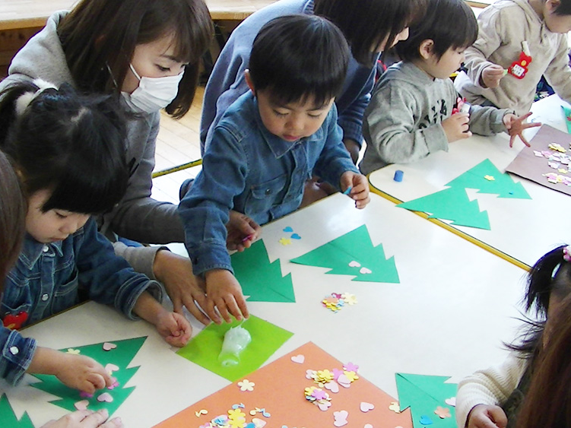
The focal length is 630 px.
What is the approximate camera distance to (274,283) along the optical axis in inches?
47.9

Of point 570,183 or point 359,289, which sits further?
point 570,183

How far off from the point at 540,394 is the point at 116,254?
859mm

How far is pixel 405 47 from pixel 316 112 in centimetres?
64

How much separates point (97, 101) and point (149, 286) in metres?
0.34

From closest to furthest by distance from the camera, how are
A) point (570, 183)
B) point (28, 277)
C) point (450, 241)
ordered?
1. point (28, 277)
2. point (450, 241)
3. point (570, 183)

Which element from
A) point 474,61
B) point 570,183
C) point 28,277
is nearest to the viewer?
point 28,277

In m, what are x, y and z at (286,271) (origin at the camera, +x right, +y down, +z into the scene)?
(0.00, 0.11, 1.26)

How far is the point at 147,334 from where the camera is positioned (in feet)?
3.47

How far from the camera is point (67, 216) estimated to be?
1.01 meters

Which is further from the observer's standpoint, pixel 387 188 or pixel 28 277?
pixel 387 188

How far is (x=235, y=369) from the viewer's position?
39.5 inches

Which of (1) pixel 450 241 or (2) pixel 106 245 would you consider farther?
(1) pixel 450 241

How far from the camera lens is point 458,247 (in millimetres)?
1404

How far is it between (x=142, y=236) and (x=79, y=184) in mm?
543

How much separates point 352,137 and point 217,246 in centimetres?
87

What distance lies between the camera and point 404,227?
4.77 feet

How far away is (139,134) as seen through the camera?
150 cm

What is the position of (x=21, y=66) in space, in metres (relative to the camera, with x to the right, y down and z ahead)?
(-0.53, -0.30, 1.26)

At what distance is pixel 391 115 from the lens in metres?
1.77

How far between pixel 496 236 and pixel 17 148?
1044mm

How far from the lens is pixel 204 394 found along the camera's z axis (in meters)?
0.95

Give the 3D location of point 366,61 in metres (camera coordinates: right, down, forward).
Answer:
(0.22, -0.41, 1.70)
